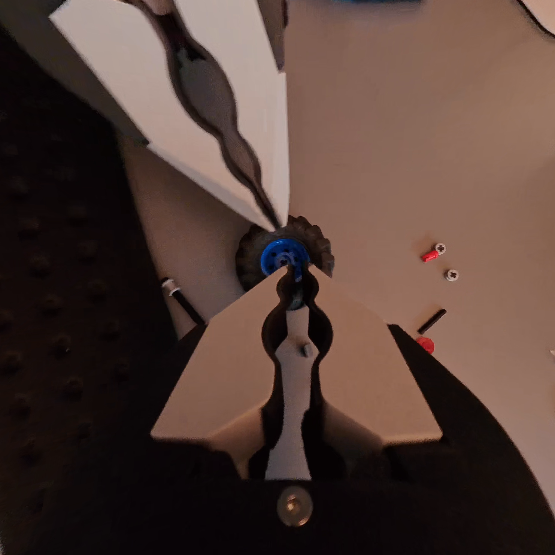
At what distance from the camera does the spot at 161,263 appear in m? Answer: 0.191 meters
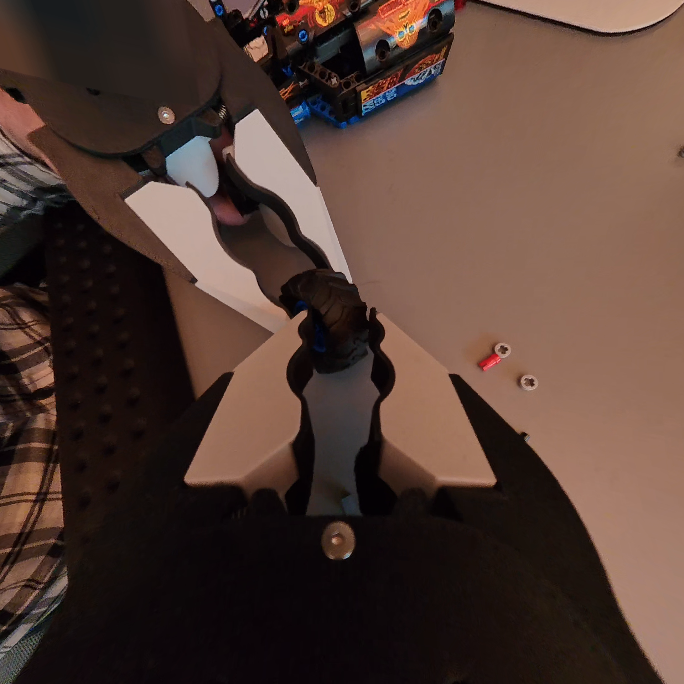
At what distance from the camera does the spot at 404,245 appear in m? Answer: 0.185 meters
